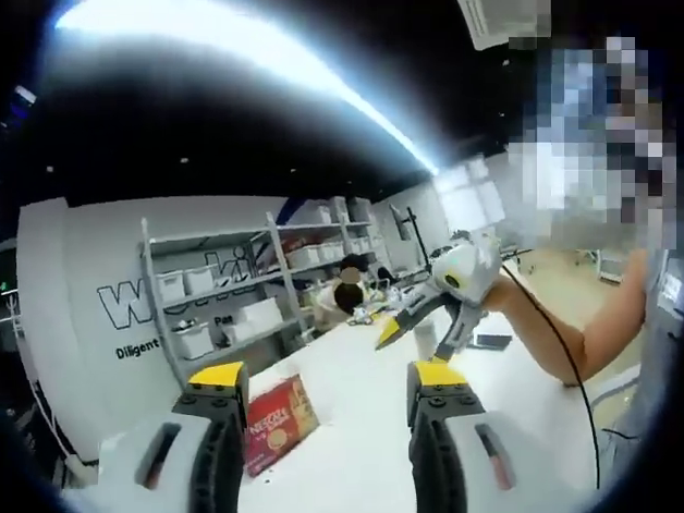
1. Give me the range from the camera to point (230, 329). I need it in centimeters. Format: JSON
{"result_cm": 200.0}
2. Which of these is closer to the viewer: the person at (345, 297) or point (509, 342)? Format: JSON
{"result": "point (509, 342)"}
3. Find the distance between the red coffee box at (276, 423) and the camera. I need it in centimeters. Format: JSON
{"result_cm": 38.7}
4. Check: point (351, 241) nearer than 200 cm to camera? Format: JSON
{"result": false}
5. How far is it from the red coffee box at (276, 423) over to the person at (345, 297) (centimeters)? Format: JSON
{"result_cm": 137.5}
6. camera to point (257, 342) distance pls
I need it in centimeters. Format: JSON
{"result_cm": 258.5}
